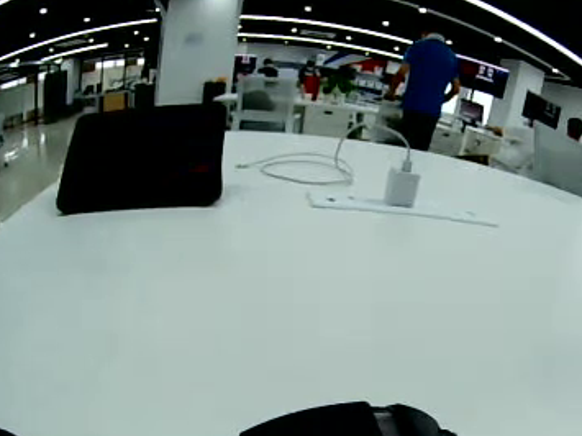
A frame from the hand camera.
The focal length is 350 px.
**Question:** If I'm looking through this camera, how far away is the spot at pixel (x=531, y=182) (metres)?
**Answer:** Looks like 1.024 m.

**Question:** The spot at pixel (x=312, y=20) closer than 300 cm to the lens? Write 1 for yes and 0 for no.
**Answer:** 0

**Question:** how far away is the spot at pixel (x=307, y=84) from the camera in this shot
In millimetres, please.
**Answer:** Around 4032 mm.

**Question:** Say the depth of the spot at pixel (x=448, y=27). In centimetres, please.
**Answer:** About 493.2 cm.

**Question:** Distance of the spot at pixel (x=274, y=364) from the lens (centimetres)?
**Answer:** It's 19.9 cm away.

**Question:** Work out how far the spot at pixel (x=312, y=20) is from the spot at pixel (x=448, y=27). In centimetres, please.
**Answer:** It's about 227.9 cm.

